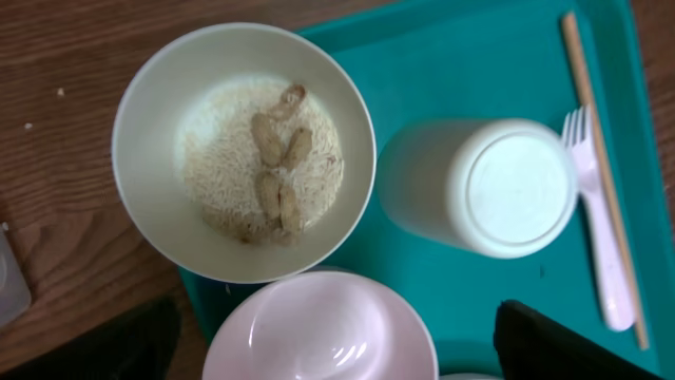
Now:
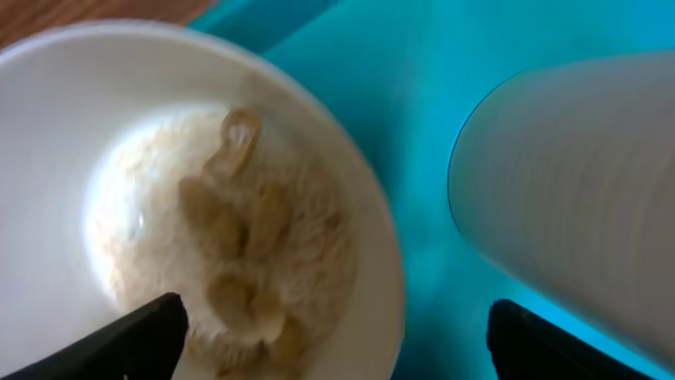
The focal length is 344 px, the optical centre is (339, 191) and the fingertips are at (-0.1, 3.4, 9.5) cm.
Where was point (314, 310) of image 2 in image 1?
[312, 206]
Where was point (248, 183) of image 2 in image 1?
[290, 126]
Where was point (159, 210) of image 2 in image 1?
[231, 131]
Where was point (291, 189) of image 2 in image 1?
[314, 135]
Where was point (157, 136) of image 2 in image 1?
[239, 90]
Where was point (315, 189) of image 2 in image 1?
[327, 139]
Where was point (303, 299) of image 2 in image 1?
[307, 198]
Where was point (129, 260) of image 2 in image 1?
[200, 158]
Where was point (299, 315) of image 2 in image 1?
[302, 207]
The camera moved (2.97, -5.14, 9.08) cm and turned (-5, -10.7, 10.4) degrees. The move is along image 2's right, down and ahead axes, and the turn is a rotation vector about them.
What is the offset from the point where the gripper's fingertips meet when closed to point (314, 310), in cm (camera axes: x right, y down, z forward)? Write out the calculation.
Match in image 1: (312, 206)
Lens distortion: small
With the camera's turn undone = (312, 206) rotated by (5, 10.7, -10.4) degrees = (377, 175)
Shift in y = 175 - 310 = -135 px
Pixels from centre = 175 - 191 = -16 px
Depth = (focal length × move down - pixels from centre × move ahead) / shift = (344 × (-5.14) - (-16) × 9.08) / (-135) = (-1768.16 - (-145.28)) / (-135) = -1622.88 / (-135) = 12.0 cm
Right of the camera = (x - centre x) × depth / focal length = (314 - 339) × 12.0 / 344 = -0.9 cm
Down from the camera = (y - centre y) × depth / focal length = (310 - 191) × 12.0 / 344 = 4.2 cm
From the fingertips = (right, down, depth) - fingertips = (-0.9, 4.2, 12.0) - (-0.1, 3.4, 9.5) = (-0.8, 0.8, 2.5) cm
Would the fingertips close on that exact spot? no
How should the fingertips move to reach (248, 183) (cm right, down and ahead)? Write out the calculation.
Match in image 1: (290, 126)
Lens distortion: small
With the camera's turn undone = (290, 126) rotated by (5, 10.7, -10.4) degrees = (340, 100)
Shift in x = 340 - 248 = 92 px
Pixels from centre = 340 - 339 = 1 px
Depth = (focal length × move right - pixels from centre × move ahead) / shift = (344 × 2.97 - 1 × 9.08) / 92 = (1021.68 - 9.08) / 92 = 1012.6 / 92 = 11.0 cm
Right of the camera = (x - centre x) × depth / focal length = (248 - 339) × 11.0 / 344 = -2.9 cm
Down from the camera = (y - centre y) × depth / focal length = (183 - 191) × 11.0 / 344 = -0.3 cm
From the fingertips = (right, down, depth) - fingertips = (-2.9, -0.3, 11.0) - (-0.1, 3.4, 9.5) = (-2.8, -3.7, 1.5) cm
Would the fingertips close on that exact spot? no
